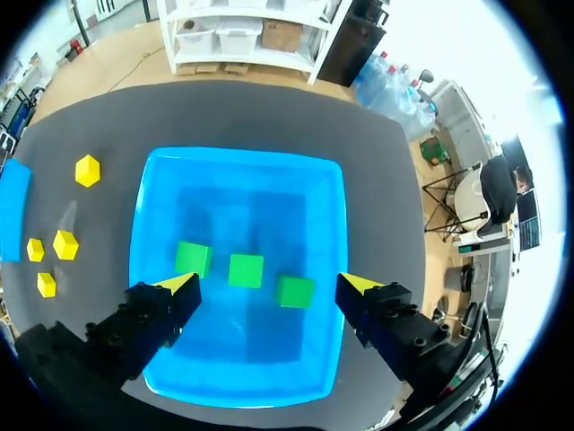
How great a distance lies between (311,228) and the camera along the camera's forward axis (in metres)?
0.198

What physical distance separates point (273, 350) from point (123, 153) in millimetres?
322

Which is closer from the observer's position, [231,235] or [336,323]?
[336,323]

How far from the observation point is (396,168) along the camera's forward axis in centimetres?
26.5

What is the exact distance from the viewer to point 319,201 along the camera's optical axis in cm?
18.3

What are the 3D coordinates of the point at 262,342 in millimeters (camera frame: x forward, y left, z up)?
(174, 14, -149)

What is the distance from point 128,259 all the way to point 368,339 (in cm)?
24.3

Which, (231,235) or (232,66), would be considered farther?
(232,66)

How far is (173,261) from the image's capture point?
0.579ft

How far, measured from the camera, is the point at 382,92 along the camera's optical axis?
3.250ft

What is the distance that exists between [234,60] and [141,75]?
890 millimetres

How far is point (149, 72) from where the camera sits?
3.434ft

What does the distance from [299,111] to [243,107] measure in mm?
82

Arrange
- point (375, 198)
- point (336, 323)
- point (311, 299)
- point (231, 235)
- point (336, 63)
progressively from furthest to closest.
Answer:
point (336, 63) > point (375, 198) > point (231, 235) > point (311, 299) > point (336, 323)

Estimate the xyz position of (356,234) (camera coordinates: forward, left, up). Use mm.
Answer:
(225, -104, -33)

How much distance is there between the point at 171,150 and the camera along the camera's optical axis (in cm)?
13.6

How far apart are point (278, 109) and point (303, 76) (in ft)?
4.564

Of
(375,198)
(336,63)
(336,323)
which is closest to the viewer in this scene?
(336,323)

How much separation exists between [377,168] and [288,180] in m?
0.166

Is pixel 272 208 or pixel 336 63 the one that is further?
pixel 336 63

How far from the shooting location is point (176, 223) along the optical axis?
7.38 inches

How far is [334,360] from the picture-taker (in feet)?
0.400

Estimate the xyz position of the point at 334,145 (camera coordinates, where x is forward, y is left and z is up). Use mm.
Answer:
(251, -86, 91)
